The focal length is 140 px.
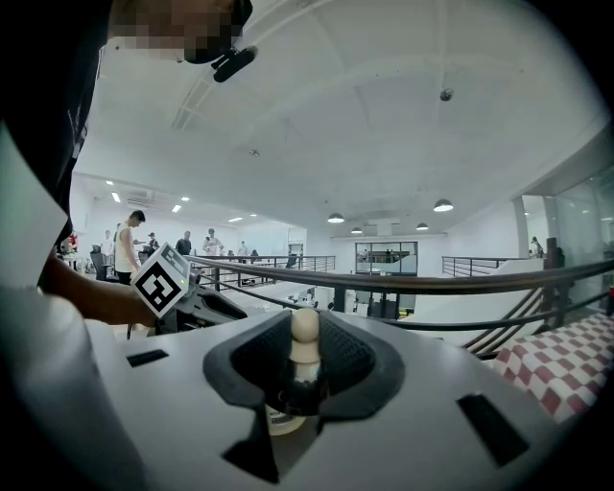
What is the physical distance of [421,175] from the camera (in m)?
3.303

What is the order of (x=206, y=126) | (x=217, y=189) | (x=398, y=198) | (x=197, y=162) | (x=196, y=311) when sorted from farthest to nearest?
1. (x=398, y=198)
2. (x=217, y=189)
3. (x=197, y=162)
4. (x=206, y=126)
5. (x=196, y=311)

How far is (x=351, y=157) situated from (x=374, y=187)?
159.5 cm

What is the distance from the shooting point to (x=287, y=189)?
4317 millimetres

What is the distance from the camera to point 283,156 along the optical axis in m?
3.241

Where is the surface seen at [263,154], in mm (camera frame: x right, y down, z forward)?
(-1072, -2129, 3105)

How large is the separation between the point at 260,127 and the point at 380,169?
320.2 centimetres

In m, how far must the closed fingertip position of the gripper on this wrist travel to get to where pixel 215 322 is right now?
0.174

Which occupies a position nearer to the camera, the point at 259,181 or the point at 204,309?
the point at 204,309

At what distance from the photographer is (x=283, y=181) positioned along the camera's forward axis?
4045 mm

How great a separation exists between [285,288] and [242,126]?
14.153 feet

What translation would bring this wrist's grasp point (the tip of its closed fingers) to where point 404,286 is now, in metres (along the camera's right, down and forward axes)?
(0.445, 0.144, 0.466)

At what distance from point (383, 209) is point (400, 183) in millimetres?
1945

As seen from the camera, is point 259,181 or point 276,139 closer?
point 276,139

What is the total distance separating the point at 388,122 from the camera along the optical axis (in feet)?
7.069

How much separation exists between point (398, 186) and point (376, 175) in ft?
3.255

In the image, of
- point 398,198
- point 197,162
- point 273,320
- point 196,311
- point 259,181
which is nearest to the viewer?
point 273,320

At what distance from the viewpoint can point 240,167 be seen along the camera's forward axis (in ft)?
10.258

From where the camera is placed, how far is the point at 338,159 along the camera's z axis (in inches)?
133.41

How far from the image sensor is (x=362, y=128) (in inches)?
96.15

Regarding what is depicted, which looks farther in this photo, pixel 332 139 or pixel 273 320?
pixel 332 139

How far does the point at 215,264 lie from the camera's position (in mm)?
1472

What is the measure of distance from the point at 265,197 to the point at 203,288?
14.030ft

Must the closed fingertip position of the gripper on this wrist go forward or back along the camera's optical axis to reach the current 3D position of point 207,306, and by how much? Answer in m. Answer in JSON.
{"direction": "forward", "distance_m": 0.093}

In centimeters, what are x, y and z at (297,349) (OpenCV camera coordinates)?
(-0.8, 8.1, 9.5)

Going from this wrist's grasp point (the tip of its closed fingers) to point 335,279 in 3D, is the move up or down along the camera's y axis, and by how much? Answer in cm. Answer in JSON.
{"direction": "down", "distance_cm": 14.4}

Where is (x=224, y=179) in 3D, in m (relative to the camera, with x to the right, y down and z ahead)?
(-2.046, -1.546, 3.093)
